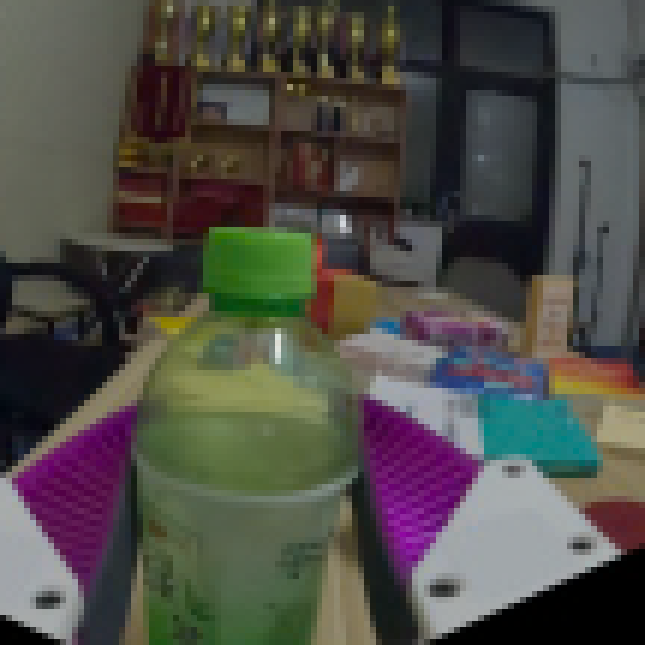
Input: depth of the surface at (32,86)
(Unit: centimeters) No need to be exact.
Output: 181 centimetres.
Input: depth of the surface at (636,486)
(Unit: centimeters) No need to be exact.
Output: 41 centimetres.
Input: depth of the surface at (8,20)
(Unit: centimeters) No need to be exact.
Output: 149 centimetres.
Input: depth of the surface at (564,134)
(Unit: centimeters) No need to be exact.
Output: 339 centimetres.
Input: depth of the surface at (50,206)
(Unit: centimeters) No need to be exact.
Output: 226 centimetres.
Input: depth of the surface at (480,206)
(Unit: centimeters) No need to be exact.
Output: 348 centimetres.
